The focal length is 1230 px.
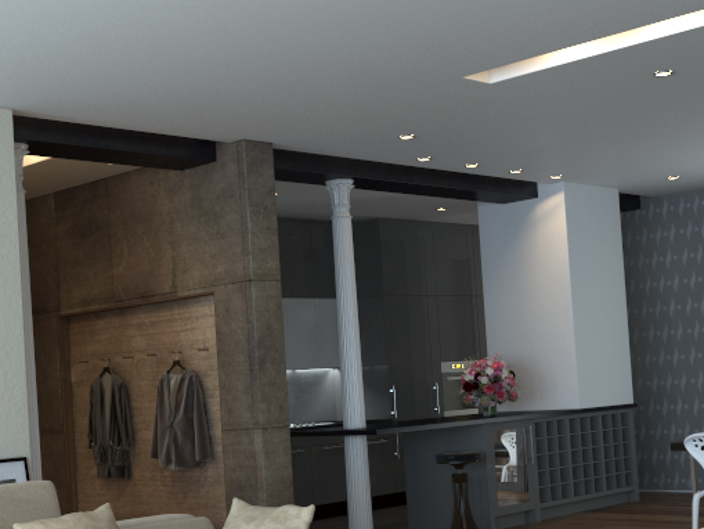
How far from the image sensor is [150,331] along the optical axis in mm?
9258

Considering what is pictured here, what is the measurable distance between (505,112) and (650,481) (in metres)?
5.82

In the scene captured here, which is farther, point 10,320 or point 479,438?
point 479,438

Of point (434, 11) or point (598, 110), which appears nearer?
point (434, 11)

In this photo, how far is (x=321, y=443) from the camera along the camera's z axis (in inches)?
464

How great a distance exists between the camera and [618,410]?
1159cm

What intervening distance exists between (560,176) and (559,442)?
2.37m

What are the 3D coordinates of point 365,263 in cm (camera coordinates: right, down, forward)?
(14, 0, 1287)

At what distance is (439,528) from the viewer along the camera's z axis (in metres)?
10.4

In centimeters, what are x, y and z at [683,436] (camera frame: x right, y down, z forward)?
(333, 173, 1231)

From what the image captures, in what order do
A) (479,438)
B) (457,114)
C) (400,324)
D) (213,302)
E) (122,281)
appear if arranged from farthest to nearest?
(400,324), (479,438), (122,281), (213,302), (457,114)

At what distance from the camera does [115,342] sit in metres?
9.57

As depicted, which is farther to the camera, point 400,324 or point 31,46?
point 400,324

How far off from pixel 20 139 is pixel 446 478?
4767 mm

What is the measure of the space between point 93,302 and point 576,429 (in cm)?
450

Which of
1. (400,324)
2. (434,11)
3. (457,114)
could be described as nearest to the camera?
(434,11)

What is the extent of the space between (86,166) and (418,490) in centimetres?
397

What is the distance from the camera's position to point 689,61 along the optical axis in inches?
280

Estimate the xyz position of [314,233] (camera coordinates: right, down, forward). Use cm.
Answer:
(-39, -32, 1265)

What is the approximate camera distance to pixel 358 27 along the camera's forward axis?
599 cm

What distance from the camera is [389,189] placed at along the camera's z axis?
10.3 metres

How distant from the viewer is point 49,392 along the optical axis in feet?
32.8

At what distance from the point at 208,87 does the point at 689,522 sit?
18.1ft
